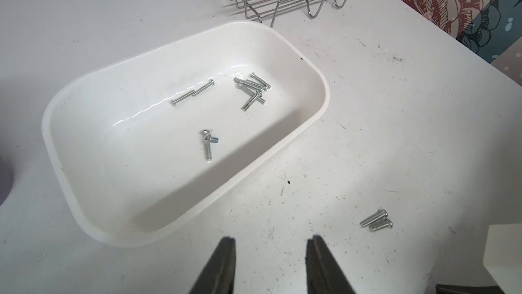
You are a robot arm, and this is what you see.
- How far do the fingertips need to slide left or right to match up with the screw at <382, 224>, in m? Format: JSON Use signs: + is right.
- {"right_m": 0.119}
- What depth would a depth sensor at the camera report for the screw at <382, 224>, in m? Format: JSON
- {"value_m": 0.243}
